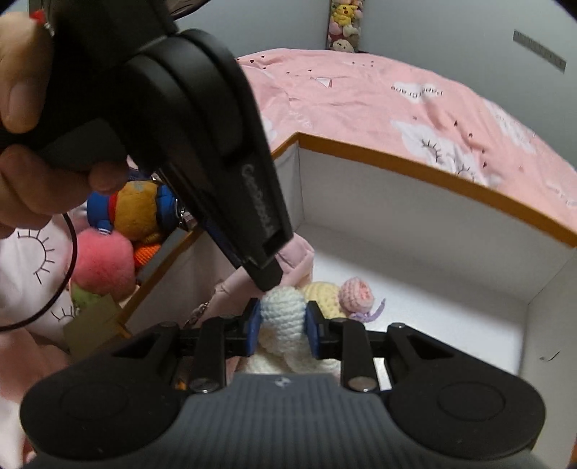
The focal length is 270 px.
Q1. What is the distance between the camera and point column 264, row 74?
A) 19.7 inches B) 39.2 inches
A1. A)

Q2. What's the 3D distance point column 172, row 87 to point column 352, row 165?
A) 16.0 inches B) 4.5 inches C) 8.5 inches
A2. C)

Q3. Let me know whether point column 352, row 165 is farther from the camera than 20 inches.
A) No B) Yes
A3. A)

Q4. Estimate the distance from the camera to point column 347, row 121.
A) 17.6 inches B) 34.9 inches
A4. A)

Q5. Give the depth of point column 285, row 304 relative to the camera.
A) 5.4 inches B) 3.1 inches
A5. A)

Q6. how far away is point column 384, row 319 from the camera in this shot
A) 9.1 inches B) 5.6 inches
A6. A)

Q7. Checking: how far is point column 384, row 319 from point column 347, row 121?
A) 150.5 inches B) 31.3 inches C) 68.7 inches D) 14.3 inches
A7. D)

Q8. Depth estimate for point column 290, row 154, please.
A) 9.2 inches B) 4.3 inches
A8. A)

